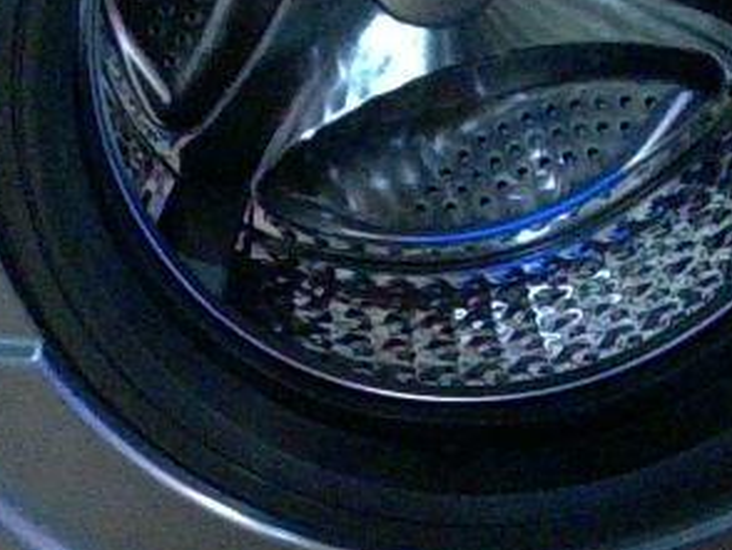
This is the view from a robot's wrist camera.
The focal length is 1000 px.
The camera sees point (240, 135) at a depth of 79.5 centimeters.
As far as I can tell, point (476, 322) is 74.0 centimeters from the camera.
Depth-wise, of point (123, 411) and point (708, 220), the nearer is point (123, 411).
As far as I can tell, point (469, 471) is 45.6 centimeters from the camera.
Point (123, 411) and point (621, 80) are 53.6 centimeters apart.
